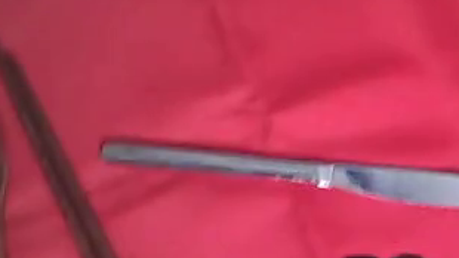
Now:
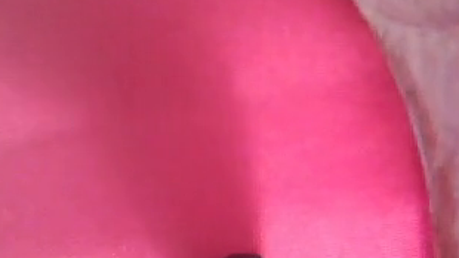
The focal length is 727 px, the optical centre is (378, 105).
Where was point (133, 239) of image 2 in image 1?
out of view
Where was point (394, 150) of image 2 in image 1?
out of view
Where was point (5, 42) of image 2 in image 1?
out of view
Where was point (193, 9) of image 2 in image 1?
out of view
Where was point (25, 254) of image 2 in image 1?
out of view
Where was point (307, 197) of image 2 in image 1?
out of view
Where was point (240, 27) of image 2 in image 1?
out of view
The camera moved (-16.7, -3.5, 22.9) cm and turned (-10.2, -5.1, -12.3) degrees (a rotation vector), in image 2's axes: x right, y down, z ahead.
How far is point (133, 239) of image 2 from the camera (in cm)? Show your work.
Match in image 1: out of view, so can't triangulate
Estimated depth ≈ 12.5 cm
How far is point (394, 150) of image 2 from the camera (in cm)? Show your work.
Match in image 1: out of view, so can't triangulate
Estimated depth ≈ 12.8 cm
